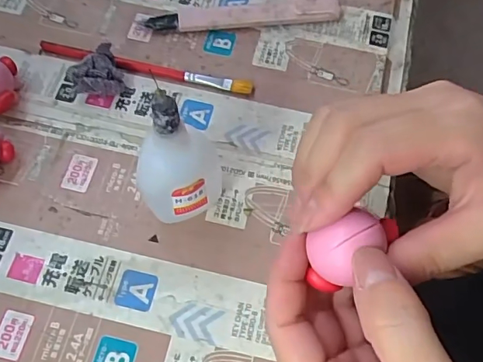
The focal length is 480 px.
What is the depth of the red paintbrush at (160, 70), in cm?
32.0
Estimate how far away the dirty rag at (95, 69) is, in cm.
30.6
